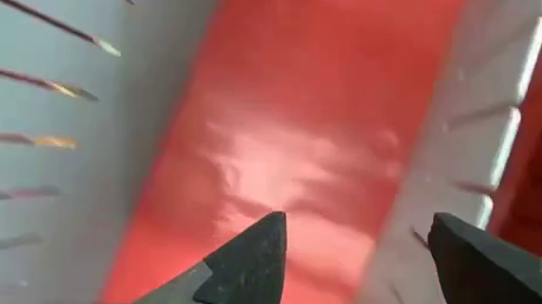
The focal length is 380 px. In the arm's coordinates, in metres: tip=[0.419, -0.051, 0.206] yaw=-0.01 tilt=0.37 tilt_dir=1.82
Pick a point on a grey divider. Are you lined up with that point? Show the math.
Grey divider: pixel (47, 125)
Going straight down, the gripper lands at: (364, 183)
Offset right in the image ~ -0.174 m
Offset up in the image ~ 0.038 m
Image right, in the arm's axes = (cos(yaw), sin(yaw)) = (cos(-0.01), sin(-0.01)) = (1.000, -0.010)
Image up, in the arm's axes = (-sin(yaw), cos(yaw)) = (0.010, 1.000)
Move = offset right * image right + offset up * image up = -0.174 * (1.000, -0.010) + 0.038 * (0.010, 1.000) = (-0.174, 0.040) m
New position = tip + move = (0.419, -0.051) + (-0.174, 0.040) = (0.245, -0.011) m
Distance to move = sqrt((-0.174)**2 + 0.040**2) = 0.179 m
Lined up (within 0.02 m)? 0.179 >= 0.02, so no
